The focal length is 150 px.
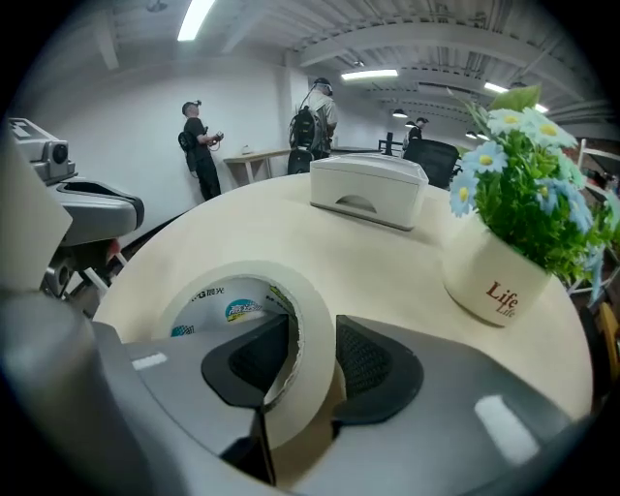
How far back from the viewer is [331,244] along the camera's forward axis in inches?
7.51

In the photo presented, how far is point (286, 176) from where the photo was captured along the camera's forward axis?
48.9 cm

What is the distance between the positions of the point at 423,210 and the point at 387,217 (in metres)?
0.135

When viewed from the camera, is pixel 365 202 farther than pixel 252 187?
No

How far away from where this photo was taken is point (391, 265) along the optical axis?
0.156 metres

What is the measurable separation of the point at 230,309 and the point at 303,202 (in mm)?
245

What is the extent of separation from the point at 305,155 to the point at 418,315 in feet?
5.225

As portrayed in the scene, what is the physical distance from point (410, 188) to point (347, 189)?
9.5 centimetres

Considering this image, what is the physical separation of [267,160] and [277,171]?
0.384 m

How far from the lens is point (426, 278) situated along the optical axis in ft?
0.452

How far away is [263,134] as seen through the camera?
254.0 centimetres

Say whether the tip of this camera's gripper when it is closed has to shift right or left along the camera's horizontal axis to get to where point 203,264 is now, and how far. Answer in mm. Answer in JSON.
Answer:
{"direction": "left", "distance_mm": 138}

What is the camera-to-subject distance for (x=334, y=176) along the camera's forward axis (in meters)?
0.224

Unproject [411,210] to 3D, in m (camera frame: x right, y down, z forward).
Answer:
(0.144, -0.052, 0.185)

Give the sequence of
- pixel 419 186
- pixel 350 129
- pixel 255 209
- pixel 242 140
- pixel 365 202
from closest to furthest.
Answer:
pixel 419 186
pixel 365 202
pixel 255 209
pixel 242 140
pixel 350 129

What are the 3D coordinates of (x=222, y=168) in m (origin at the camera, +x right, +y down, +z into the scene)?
(-1.643, -1.441, 2.254)

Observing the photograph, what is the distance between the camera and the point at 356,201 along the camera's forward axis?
0.233 metres

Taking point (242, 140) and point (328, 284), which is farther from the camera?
point (242, 140)

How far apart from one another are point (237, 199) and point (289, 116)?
3533 mm

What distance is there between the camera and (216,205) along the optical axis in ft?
1.070

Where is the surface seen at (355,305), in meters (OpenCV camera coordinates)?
(0.039, 0.054, 0.124)

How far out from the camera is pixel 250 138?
2395mm

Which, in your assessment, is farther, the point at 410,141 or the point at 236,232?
the point at 410,141

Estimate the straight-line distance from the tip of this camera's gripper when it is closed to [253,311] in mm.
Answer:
42

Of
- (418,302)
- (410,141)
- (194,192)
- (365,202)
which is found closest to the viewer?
(418,302)

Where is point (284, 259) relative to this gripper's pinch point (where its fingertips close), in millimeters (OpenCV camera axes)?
(-26, -37, 68)
